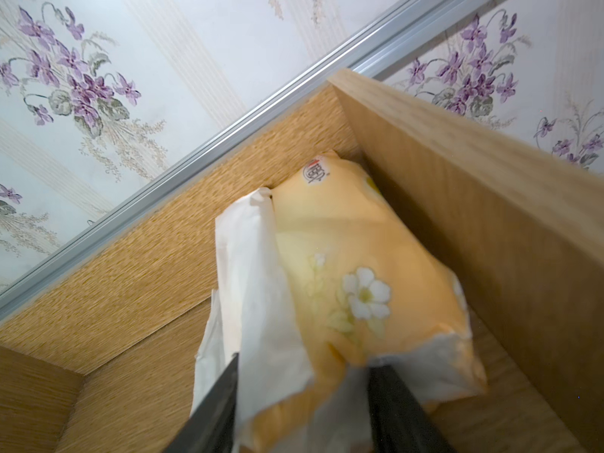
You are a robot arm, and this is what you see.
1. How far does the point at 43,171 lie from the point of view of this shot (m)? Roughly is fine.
0.30 m, roughly.
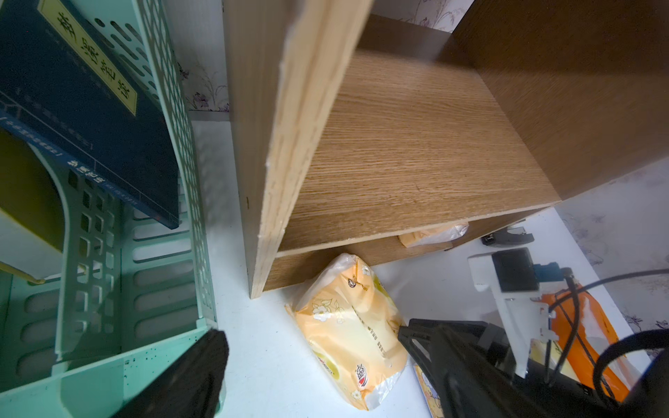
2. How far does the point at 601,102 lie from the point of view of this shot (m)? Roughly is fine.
0.21 m, roughly.
